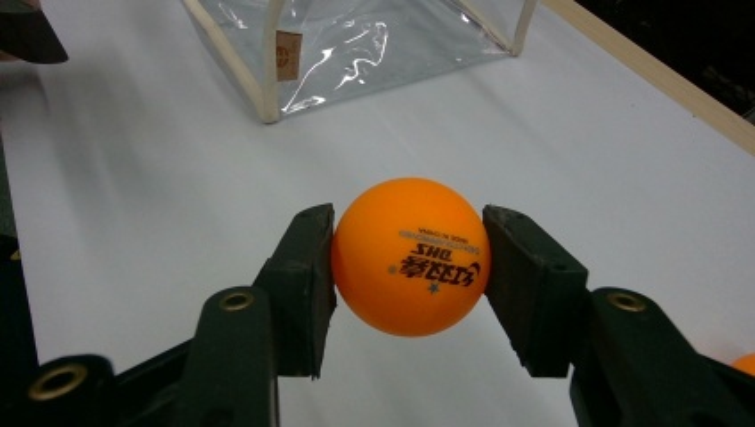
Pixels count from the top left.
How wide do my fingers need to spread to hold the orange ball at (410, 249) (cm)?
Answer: around 3.1 centimeters
